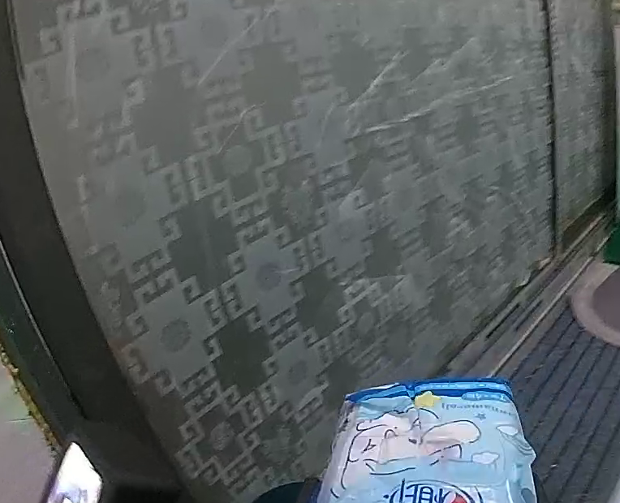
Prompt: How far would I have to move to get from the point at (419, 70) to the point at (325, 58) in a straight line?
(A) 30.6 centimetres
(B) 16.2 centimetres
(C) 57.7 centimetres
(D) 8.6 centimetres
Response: B

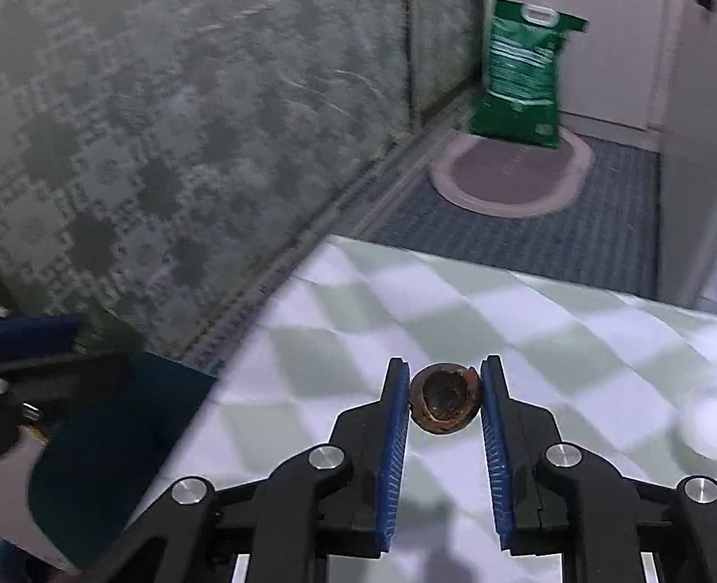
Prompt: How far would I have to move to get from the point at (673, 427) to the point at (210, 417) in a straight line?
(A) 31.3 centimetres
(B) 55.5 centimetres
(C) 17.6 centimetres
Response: C

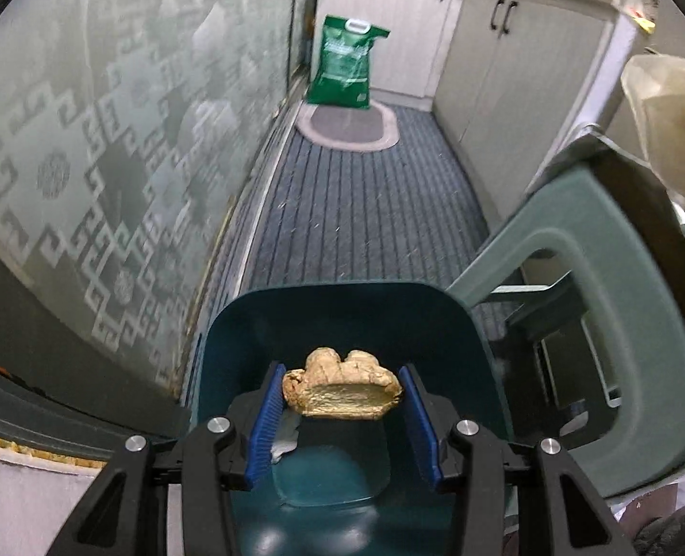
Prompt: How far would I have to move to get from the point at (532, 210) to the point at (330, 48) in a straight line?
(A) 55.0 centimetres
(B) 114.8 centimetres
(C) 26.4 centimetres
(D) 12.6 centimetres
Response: B

